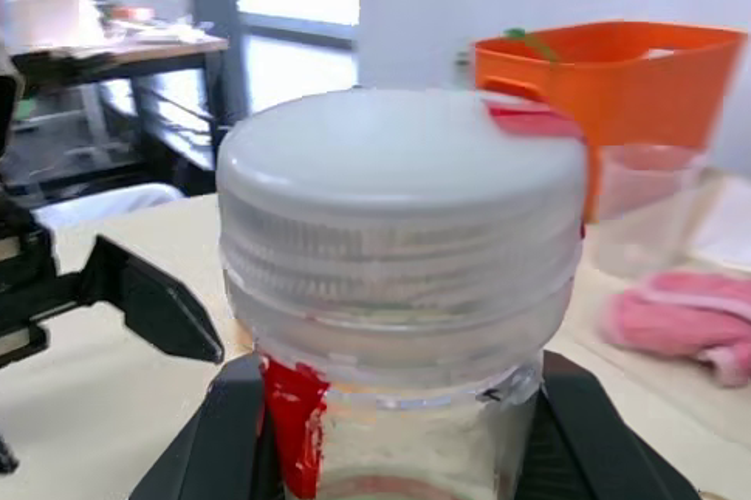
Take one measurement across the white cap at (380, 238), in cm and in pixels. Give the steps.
True size ~ 3.7 cm
Opposite edges: (222, 238), (579, 238)
Size in pixels = 579 - 222 = 357 px
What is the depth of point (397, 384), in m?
0.06
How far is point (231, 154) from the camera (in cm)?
6.3
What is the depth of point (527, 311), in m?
0.06
